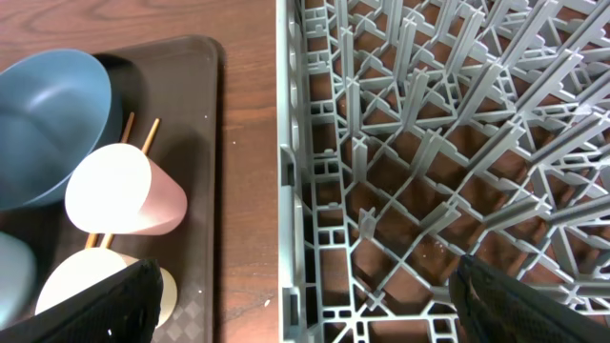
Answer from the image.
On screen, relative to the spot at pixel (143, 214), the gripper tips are lower.
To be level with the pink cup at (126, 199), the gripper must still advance 141 millimeters.
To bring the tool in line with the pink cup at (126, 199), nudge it left.
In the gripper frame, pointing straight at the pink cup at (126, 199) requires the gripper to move down.
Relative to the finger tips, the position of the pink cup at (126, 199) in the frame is higher.
